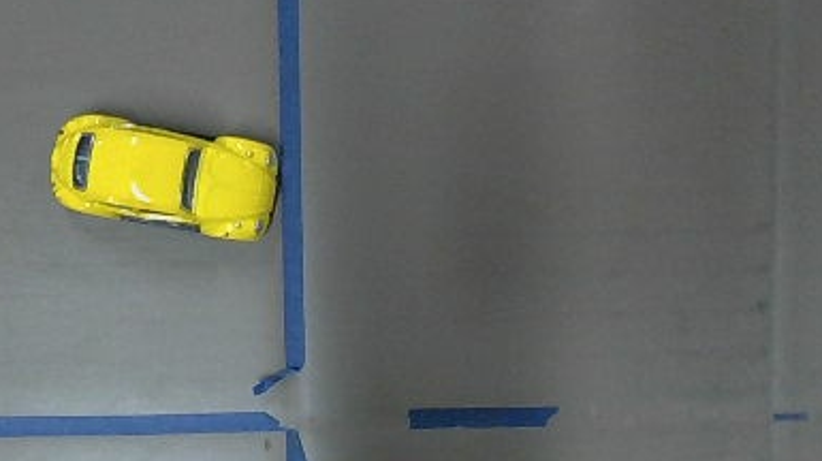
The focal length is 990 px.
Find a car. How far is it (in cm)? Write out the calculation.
Pixel: (118, 167)
Opposite edges: (51, 156), (277, 195)
Span in pixels = √((277 - 51)² + (195 - 156)²) = 229 px
Actual span ≈ 10.7 cm
Distance = focal length × actual span / span in pixels = 990 × 10.7 / 229 = 46.3 cm
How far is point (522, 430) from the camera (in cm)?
49.7
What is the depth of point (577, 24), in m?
0.482
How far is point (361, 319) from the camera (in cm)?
49.3
